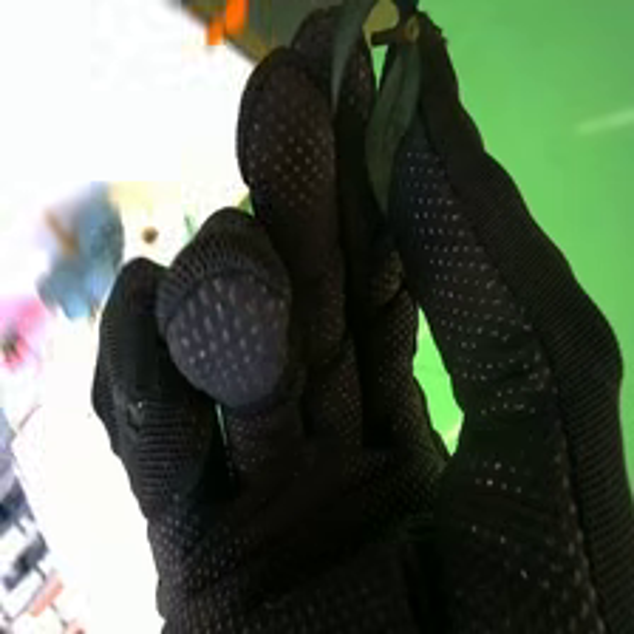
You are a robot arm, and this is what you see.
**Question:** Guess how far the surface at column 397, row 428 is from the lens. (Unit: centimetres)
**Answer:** 9.8 cm

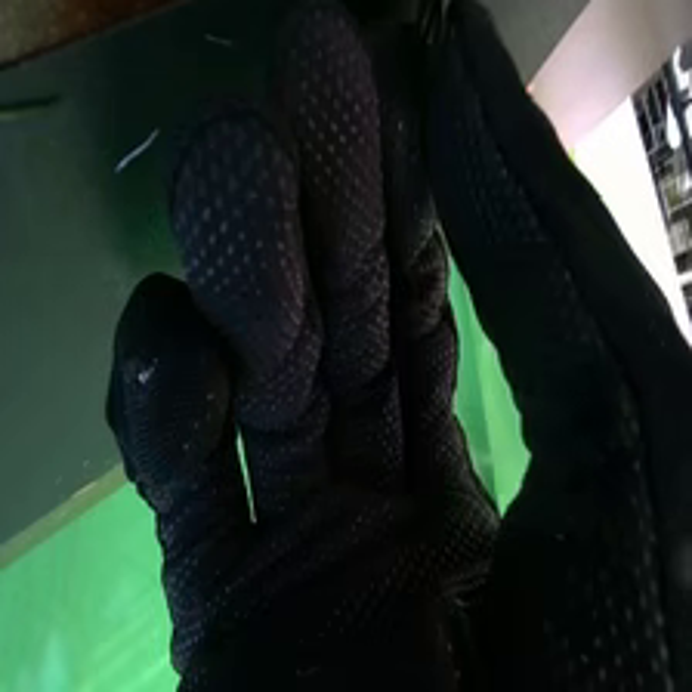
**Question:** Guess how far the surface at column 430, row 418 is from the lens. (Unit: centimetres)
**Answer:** 9.8 cm

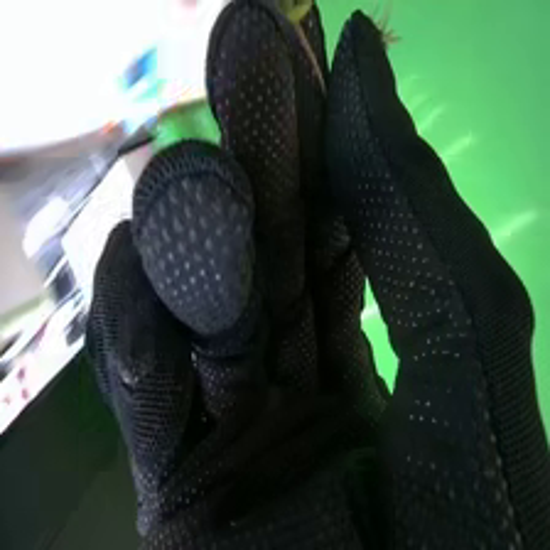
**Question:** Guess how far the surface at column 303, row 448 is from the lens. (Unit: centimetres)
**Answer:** 7.8 cm

